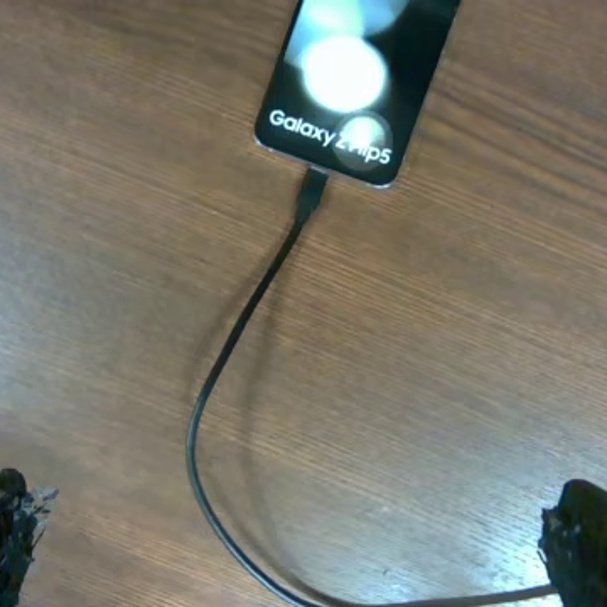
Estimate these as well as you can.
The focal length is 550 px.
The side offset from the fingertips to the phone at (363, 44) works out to 3 cm to the right.
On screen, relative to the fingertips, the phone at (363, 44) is higher.
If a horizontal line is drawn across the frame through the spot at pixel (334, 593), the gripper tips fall above it.
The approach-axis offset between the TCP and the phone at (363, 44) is 22 cm.
